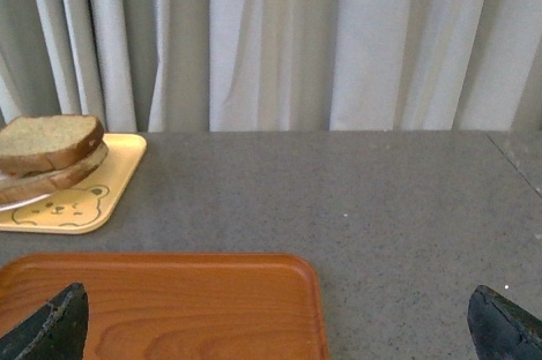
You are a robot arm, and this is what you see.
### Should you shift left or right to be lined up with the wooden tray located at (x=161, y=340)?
left

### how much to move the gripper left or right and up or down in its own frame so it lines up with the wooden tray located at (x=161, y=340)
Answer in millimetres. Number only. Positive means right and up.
[-74, -225]

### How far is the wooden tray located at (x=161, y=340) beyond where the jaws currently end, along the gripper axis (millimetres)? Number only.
192

